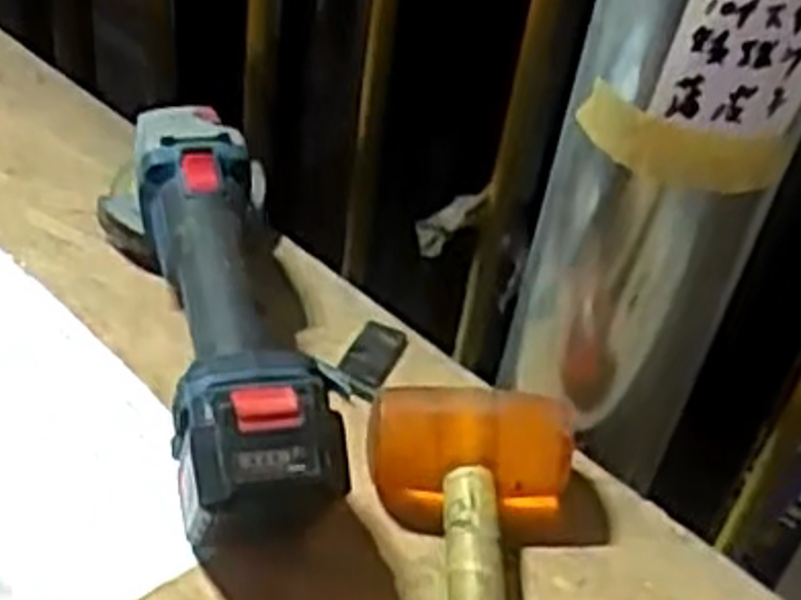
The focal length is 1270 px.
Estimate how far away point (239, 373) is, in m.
0.698
